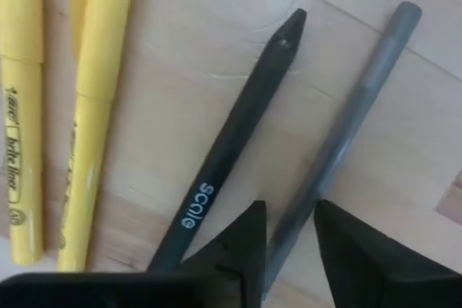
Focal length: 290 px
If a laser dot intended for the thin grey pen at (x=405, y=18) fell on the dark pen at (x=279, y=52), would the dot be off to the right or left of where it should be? Left
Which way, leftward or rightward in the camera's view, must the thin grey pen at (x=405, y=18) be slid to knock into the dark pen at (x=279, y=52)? Leftward
